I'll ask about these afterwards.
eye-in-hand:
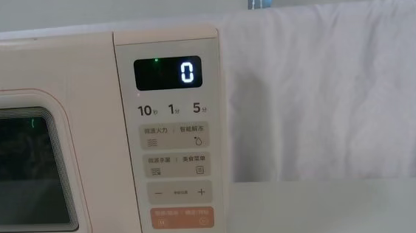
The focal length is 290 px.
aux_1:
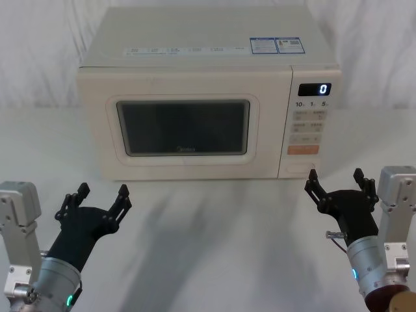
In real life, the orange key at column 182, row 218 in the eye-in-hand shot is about 58 millimetres long.
